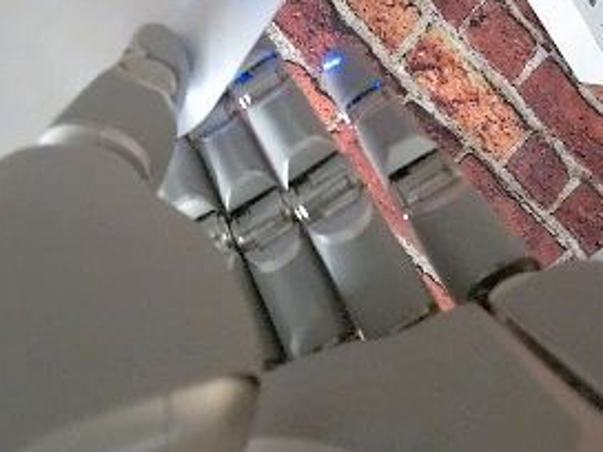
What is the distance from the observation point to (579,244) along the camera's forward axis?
2.276 feet

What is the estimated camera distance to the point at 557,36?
0.60 meters

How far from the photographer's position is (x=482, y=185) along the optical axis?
65.2cm

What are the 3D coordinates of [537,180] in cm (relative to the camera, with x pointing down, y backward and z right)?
(-5.4, -66.3, 30.1)

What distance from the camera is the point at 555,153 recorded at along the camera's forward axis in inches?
25.95

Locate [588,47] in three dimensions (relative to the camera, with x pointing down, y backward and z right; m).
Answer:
(-0.180, -0.566, 0.311)

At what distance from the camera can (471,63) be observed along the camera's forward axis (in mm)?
619

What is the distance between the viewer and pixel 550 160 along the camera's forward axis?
0.66m

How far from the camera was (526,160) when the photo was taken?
65.5cm

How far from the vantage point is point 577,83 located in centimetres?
64.8

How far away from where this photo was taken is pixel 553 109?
64.8 centimetres
